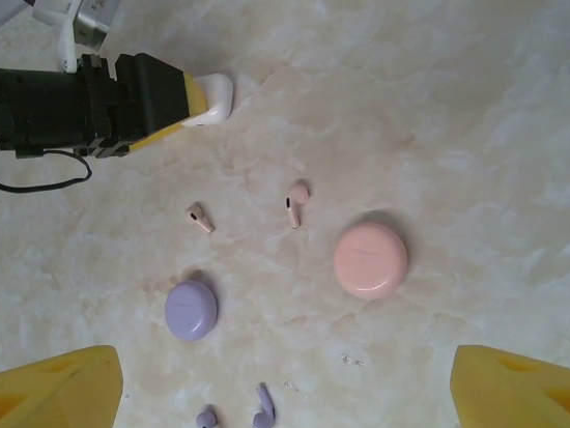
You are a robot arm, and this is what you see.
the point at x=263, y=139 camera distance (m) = 0.34
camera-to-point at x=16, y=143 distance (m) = 0.24
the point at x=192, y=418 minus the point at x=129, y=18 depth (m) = -0.12
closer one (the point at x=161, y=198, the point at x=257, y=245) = point at x=257, y=245
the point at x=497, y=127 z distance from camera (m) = 0.25
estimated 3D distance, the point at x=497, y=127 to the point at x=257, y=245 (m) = 0.19
